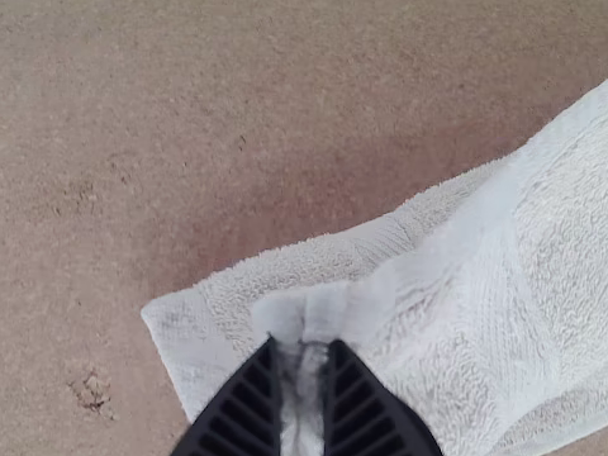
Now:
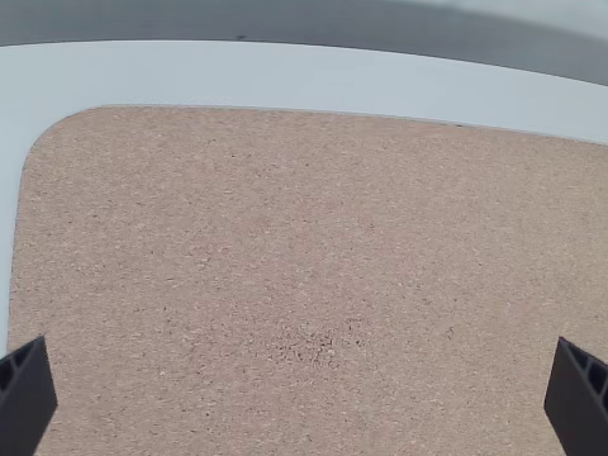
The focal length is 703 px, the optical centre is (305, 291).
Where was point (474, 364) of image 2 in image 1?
[277, 173]
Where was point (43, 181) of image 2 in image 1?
out of view
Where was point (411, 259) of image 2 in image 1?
[184, 65]
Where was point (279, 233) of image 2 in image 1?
[32, 80]
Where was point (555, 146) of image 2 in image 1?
out of view
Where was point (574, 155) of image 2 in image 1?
out of view
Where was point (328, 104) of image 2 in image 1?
out of view
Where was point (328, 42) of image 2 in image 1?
out of view
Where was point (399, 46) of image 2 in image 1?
out of view
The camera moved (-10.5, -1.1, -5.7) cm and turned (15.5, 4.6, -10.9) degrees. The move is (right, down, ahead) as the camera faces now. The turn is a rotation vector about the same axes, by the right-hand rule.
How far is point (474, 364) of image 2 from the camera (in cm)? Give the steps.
Match in image 1: (277, 173)
Lens distortion: small
Corrected for the turn = (277, 173) rotated by (-15.5, -4.6, 10.9) degrees = (225, 355)
Parallax in x = 225 − 474 = -249 px
Pixels from centre = 225 − 305 = -80 px
Depth = (focal length × move right − pixels from centre × move ahead) / parallax = (703 × (-10.5) − (-80) × (-5.7)) / (-249) = (-7381.5 − 456) / (-249) = -7837.5 / (-249) = 31.5 cm
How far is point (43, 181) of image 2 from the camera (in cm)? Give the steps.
Match in image 1: out of view, so can't triangulate
Depth by eye ≈ 29.3 cm
